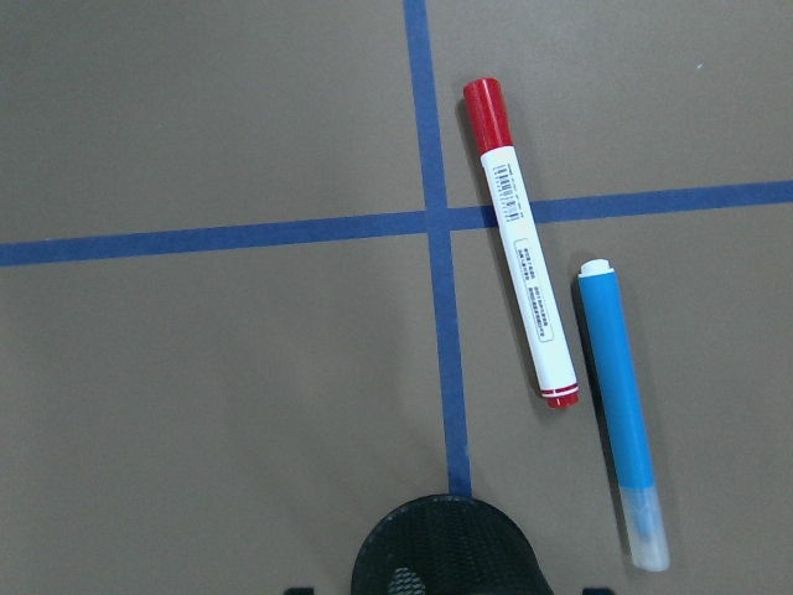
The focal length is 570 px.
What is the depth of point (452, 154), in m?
0.26
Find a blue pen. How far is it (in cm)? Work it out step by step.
Location: (599, 285)
Edges: (594, 261), (653, 570)
Apparent size = √((653 - 594)² + (570 - 261)²) = 315 px
True size ≈ 13.3 cm
Distance = focal length · true size / apparent size = 570 · 13.3 / 315 = 24.1 cm
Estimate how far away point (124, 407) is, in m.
0.25
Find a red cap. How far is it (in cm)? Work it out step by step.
Location: (486, 104)
Edges: (479, 80), (496, 146)
Apparent size = √((496 - 479)² + (146 - 80)²) = 68 px
True size ≈ 2.9 cm
Distance = focal length · true size / apparent size = 570 · 2.9 / 68 = 24.3 cm
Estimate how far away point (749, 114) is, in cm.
25.8
